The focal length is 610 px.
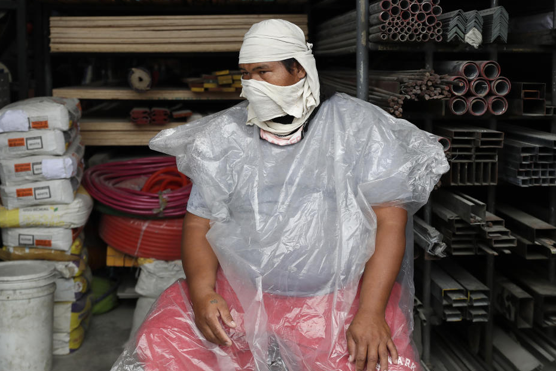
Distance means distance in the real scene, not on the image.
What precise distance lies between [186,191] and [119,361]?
1.71 meters

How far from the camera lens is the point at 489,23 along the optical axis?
9.11 ft

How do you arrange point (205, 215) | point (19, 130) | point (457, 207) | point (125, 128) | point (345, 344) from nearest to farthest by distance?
point (345, 344)
point (205, 215)
point (457, 207)
point (19, 130)
point (125, 128)

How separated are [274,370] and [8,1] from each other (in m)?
3.13

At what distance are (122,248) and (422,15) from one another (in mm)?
2238

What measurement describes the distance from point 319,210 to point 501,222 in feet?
3.20

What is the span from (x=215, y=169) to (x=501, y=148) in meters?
1.47

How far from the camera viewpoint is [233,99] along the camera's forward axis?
4353mm

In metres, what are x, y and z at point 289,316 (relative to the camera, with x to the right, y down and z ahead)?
(0.04, 0.46, 2.12)

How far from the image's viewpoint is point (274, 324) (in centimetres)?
211

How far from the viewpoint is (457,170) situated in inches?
109

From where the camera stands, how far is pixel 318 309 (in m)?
2.12

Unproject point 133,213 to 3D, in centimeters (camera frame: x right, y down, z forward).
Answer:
(-88, 17, 371)

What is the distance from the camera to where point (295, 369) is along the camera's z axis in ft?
6.70

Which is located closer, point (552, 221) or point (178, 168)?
point (178, 168)

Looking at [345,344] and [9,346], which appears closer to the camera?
[345,344]

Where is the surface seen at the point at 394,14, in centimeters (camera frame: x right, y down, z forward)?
(52, -76, 270)

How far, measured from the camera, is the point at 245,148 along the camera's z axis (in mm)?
2368

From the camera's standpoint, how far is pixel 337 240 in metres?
2.16

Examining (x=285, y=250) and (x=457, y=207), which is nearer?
(x=285, y=250)

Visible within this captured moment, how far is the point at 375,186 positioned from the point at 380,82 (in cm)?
105

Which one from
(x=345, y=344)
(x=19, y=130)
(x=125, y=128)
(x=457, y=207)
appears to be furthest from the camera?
(x=125, y=128)

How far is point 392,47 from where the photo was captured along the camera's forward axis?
9.25ft
